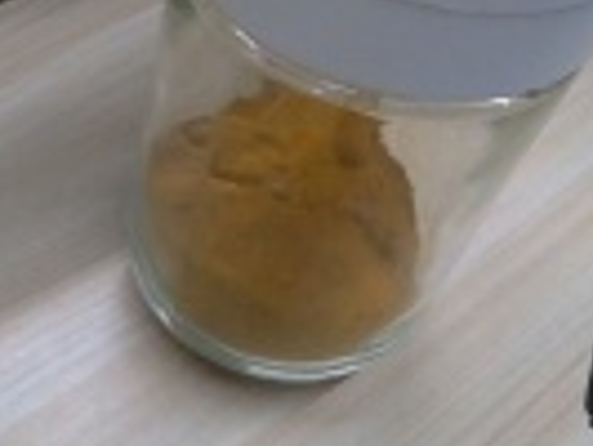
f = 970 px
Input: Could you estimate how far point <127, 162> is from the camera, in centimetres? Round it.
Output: 17 centimeters.
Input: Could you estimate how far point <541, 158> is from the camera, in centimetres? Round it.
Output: 19 centimeters.
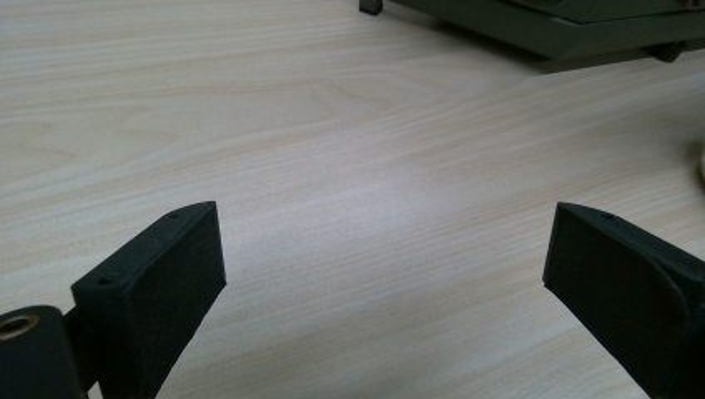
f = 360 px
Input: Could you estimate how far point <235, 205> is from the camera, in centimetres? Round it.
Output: 12 centimeters.
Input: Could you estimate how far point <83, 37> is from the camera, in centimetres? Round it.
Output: 15 centimeters.
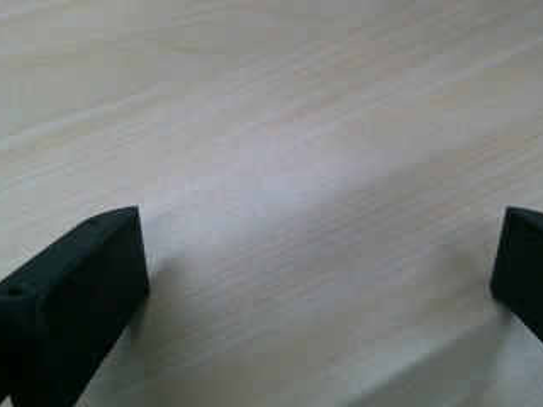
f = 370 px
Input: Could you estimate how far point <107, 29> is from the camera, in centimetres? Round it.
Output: 12 centimeters.
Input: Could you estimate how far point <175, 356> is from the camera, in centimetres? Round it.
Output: 8 centimeters.
